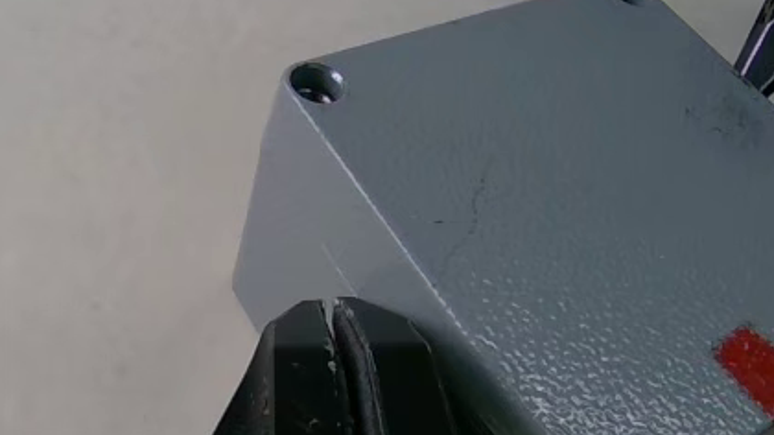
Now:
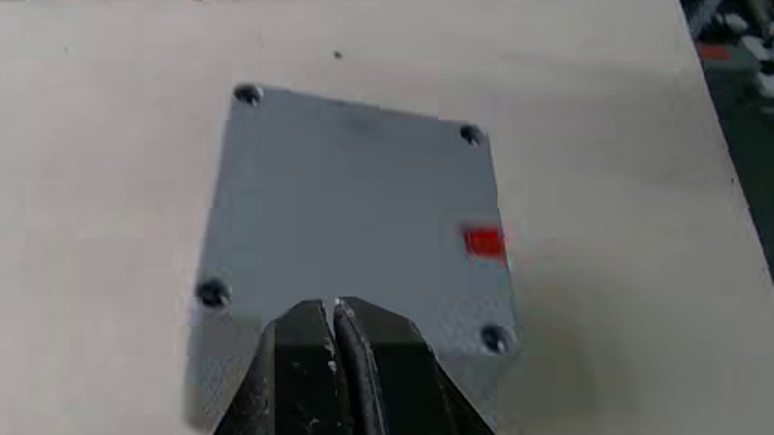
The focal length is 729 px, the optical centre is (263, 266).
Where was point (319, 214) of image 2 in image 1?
[492, 50]
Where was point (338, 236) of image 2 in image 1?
[522, 84]
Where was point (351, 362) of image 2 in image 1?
on the gripper
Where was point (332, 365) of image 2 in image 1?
on the gripper
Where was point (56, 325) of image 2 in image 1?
[76, 205]
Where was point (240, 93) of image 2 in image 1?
moved
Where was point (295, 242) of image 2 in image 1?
[460, 87]
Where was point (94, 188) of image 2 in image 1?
[129, 30]
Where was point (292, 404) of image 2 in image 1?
on the gripper
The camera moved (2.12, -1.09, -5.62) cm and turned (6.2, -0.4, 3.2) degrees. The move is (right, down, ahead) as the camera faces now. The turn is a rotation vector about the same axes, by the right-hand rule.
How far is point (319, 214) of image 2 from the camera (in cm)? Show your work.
Same point in image 1: (492, 50)
Lens distortion: small
With the camera's turn undone = (492, 50) rotated by (-6.2, 0.4, -3.2) degrees = (482, 121)
Disparity in x = 482 − 319 = 163 px
Pixels from centre = 482 − 263 = 219 px
Depth = (focal length × move right − pixels from centre × move ahead) ÷ disparity = (729 × 2.12 − 219 × (-5.62)) ÷ 163 = (1545.48 − (-1230.78)) ÷ 163 = 2776.26 ÷ 163 = 17.0 cm
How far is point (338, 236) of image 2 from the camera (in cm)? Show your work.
Same point in image 1: (522, 84)
Lens distortion: small
With the camera's turn undone = (522, 84) rotated by (-6.2, 0.4, -3.2) degrees = (514, 152)
Disparity in x = 514 − 338 = 176 px
Pixels from centre = 514 − 263 = 251 px
Depth = (focal length × move right − pixels from centre × move ahead) ÷ disparity = (729 × 2.12 − 251 × (-5.62)) ÷ 176 = (1545.48 − (-1410.62)) ÷ 176 = 2956.1 ÷ 176 = 16.8 cm
